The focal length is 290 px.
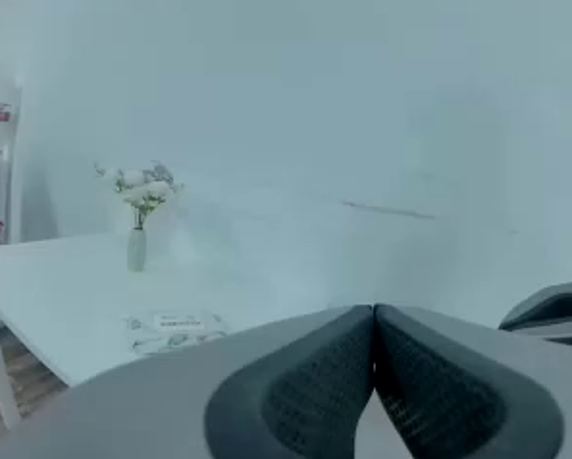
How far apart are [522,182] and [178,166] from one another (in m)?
1.197

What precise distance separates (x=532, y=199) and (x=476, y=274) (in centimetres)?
29.9

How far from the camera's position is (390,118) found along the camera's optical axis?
31.50 inches

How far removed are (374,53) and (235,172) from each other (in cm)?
61.4

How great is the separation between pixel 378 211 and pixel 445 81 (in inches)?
18.33

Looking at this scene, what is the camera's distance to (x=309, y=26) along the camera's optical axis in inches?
33.35

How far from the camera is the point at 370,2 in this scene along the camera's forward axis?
756 millimetres

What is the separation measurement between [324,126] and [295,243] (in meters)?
0.390

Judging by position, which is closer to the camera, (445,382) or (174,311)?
(445,382)

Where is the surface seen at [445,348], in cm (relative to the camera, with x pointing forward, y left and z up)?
(7.3, -4.2, -3.6)

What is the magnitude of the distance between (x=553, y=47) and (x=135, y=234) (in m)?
1.485

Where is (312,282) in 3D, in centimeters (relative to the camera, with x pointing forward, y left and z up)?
(96.2, -8.3, -17.3)

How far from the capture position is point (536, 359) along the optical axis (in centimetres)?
5.3

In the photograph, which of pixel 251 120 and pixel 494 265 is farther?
pixel 251 120

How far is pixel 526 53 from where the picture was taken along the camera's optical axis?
1.959ft

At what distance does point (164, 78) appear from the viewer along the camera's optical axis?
3.573 feet

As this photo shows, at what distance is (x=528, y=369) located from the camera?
0.167 ft

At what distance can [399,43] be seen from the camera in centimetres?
74.8

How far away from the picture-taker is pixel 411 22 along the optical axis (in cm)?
72.0

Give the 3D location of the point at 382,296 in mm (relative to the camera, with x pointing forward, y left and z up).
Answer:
(887, -291, -217)

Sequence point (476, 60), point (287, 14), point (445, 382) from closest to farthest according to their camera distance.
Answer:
point (445, 382) < point (476, 60) < point (287, 14)

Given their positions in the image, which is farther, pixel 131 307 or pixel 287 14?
pixel 287 14

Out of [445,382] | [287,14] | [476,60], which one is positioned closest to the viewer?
[445,382]
